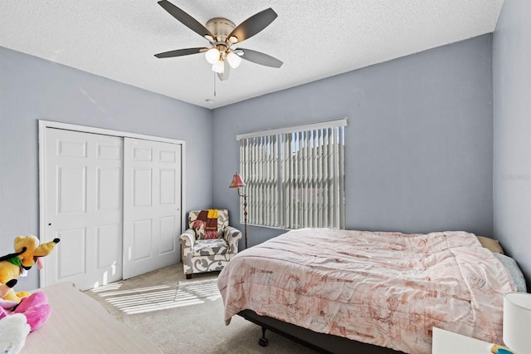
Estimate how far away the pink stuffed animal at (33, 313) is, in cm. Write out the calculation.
Opposite edges: (40, 291), (31, 331)
Real size ~ 18.5 cm
Size in the image = sqrt((40 - 31)**2 + (331 - 291)**2) = 41 px
Focal length ~ 250 px
Depth = focal length * real size / size in the image = 250 * 18.5 / 41 = 112.8 cm
